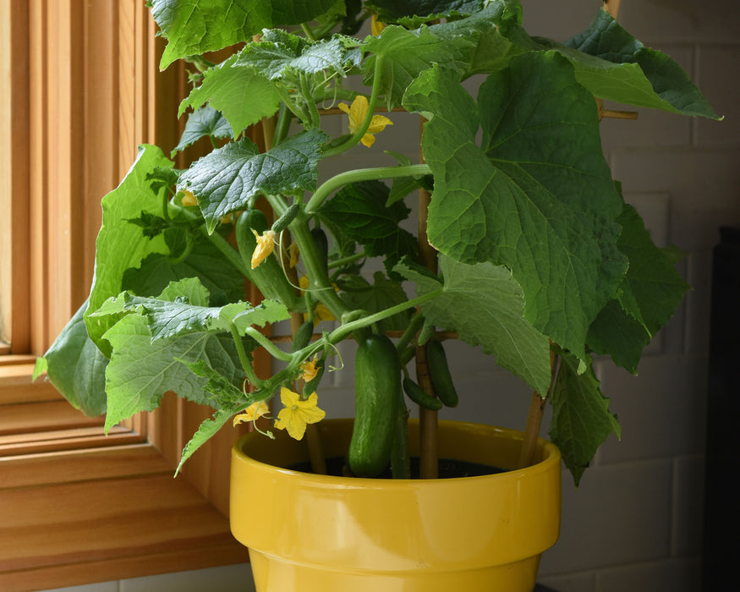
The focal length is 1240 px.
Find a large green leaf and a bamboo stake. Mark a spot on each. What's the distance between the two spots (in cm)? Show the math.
Large green leaf: at (525, 189), depth: about 88.9 cm
Bamboo stake: at (421, 351), depth: about 105.9 cm
Offset across the image: about 14.1 cm
Depth offset = 105.9 - 88.9 = 17.0 cm
Total distance = sqrt(offset across the image^2 + depth offset^2) = sqrt(14.1^2 + 17.0^2) = 22.1 cm
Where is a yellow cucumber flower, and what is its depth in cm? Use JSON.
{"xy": [298, 413], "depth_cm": 100.1}
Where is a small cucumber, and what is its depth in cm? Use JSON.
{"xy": [375, 405], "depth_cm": 97.1}
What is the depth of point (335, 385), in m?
1.345
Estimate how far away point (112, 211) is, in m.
1.052
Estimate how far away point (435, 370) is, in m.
1.038
